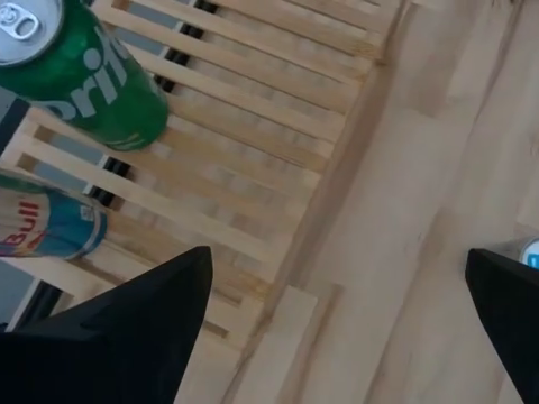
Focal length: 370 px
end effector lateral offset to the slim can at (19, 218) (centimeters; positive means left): +18
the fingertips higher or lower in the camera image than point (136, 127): lower
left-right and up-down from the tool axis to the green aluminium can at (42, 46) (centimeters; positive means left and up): (+15, +7)
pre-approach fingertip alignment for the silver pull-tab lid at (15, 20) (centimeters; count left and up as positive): (+16, +8)
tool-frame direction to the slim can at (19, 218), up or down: down
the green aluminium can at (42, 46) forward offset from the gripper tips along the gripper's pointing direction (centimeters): 10
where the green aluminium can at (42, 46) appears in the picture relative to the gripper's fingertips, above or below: above
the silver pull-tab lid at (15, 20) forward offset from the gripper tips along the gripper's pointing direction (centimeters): 10
